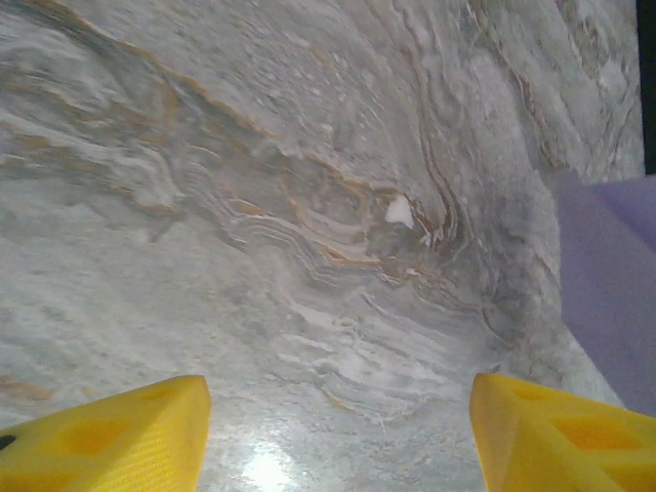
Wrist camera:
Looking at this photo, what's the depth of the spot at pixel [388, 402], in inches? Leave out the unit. 9.5
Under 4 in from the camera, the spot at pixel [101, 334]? nope
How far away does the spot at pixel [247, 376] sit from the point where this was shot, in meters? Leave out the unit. 0.190
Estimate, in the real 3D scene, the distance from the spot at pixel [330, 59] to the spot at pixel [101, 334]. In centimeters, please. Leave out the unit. 16.4
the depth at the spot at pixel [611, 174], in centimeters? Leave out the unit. 38.1
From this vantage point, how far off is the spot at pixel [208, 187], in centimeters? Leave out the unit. 17.5
